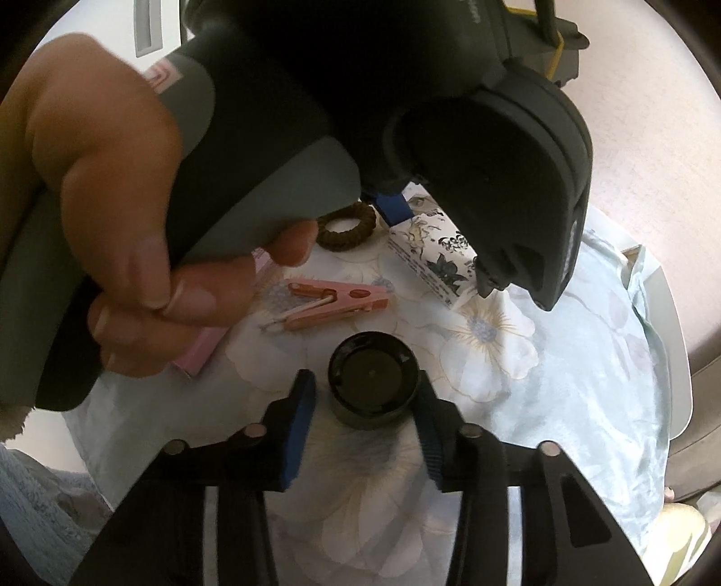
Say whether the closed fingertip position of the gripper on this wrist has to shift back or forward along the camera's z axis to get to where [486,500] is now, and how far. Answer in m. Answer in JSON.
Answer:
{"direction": "back", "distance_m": 0.083}

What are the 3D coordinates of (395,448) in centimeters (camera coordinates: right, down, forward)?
(1.5, 6.4, 11.1)

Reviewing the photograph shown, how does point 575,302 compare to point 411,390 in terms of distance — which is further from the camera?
point 575,302

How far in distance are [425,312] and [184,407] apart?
14.1 centimetres

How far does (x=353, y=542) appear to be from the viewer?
8.3 cm

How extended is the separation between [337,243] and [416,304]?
6.3cm

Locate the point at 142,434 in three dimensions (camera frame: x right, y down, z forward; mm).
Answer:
(-114, 67, 98)

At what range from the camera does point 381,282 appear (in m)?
0.164

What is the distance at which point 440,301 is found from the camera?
0.514ft

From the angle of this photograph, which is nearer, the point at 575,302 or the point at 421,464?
the point at 421,464

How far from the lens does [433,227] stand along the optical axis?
170 mm

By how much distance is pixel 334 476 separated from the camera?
0.103 metres

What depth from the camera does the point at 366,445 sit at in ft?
0.366

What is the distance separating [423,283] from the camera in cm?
16.4

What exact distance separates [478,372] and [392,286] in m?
0.069

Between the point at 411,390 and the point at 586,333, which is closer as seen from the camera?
the point at 411,390

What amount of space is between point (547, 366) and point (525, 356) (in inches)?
0.66

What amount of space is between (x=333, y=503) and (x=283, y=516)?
0.076ft

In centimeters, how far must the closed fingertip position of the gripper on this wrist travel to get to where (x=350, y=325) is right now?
3.2

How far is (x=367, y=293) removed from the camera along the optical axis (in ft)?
0.494

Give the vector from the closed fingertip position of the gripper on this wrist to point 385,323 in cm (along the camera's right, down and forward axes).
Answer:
(1.1, -2.6, 1.9)

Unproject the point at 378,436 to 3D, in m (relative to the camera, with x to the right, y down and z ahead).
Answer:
(0.007, 0.059, 0.114)

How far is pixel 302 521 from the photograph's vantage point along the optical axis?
0.089 m

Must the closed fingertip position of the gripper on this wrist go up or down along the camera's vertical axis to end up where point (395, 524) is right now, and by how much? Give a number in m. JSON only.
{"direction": "down", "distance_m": 0.057}
